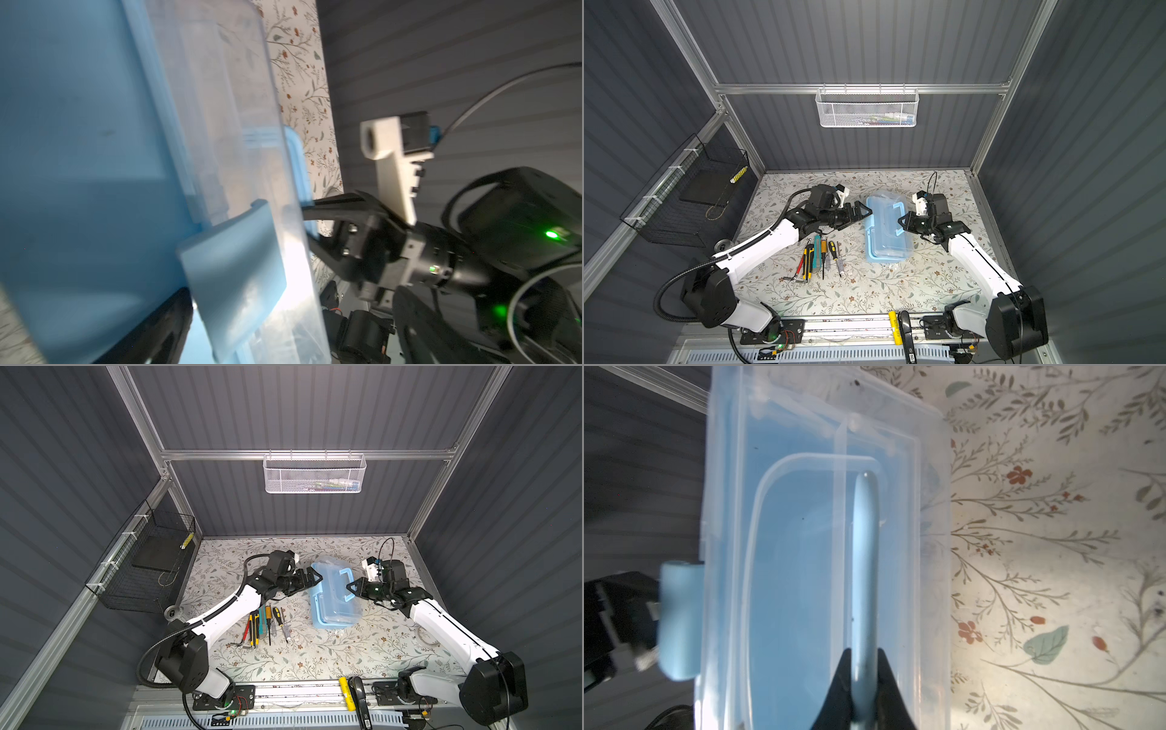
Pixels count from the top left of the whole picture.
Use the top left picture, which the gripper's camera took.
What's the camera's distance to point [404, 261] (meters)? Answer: 0.15
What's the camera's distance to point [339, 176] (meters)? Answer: 0.56
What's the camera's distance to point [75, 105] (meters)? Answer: 0.07
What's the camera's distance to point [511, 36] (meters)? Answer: 0.38
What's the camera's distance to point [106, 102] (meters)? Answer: 0.08
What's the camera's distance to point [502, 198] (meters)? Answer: 0.15
